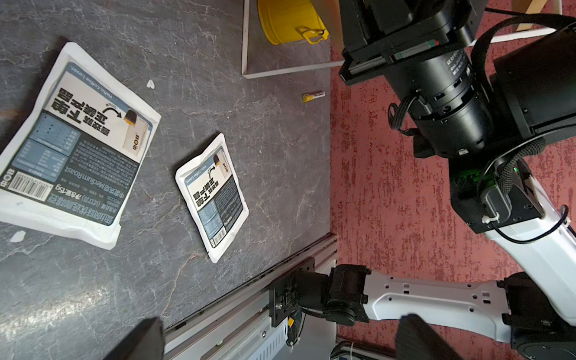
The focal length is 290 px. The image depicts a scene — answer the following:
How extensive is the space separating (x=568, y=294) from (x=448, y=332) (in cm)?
52.7

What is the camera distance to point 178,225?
12.48 inches

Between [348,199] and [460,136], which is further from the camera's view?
[348,199]

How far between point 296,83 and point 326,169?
0.861 ft

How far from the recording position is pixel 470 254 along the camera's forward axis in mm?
740

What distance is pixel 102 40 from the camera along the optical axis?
23.6cm

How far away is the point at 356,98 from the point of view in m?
0.845

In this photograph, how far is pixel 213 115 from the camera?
0.366m

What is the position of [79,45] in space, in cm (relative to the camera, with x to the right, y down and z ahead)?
(-16.5, -10.0, 22.0)

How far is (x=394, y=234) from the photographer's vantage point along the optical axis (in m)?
0.811

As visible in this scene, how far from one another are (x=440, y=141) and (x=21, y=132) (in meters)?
0.311

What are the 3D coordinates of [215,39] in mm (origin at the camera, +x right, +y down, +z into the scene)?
(-94, -171, 367)

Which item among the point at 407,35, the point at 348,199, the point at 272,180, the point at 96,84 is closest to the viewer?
the point at 407,35

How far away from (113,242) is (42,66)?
13.5 centimetres

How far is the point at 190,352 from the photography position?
0.338 metres

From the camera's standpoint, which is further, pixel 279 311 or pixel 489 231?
pixel 279 311

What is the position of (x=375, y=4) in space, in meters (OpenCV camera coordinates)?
(0.057, -0.107, 0.186)

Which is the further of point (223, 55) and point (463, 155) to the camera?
point (223, 55)

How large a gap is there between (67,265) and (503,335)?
1.595 feet

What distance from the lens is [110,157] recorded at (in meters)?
0.233

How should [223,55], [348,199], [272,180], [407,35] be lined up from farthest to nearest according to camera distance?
[348,199]
[272,180]
[223,55]
[407,35]

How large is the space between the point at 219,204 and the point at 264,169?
5.52 inches

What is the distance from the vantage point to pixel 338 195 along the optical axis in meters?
0.873
